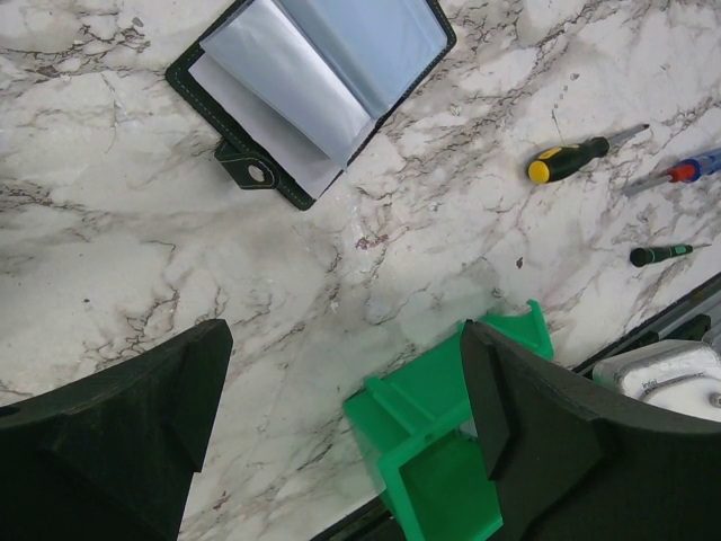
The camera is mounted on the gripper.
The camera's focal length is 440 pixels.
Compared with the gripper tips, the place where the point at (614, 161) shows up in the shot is higher.
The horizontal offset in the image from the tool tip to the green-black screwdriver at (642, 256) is 28.5 centimetres to the right.
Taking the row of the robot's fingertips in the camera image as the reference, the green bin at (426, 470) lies below it.
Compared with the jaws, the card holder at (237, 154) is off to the left.
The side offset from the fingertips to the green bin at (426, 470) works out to 5.8 centimetres to the right.
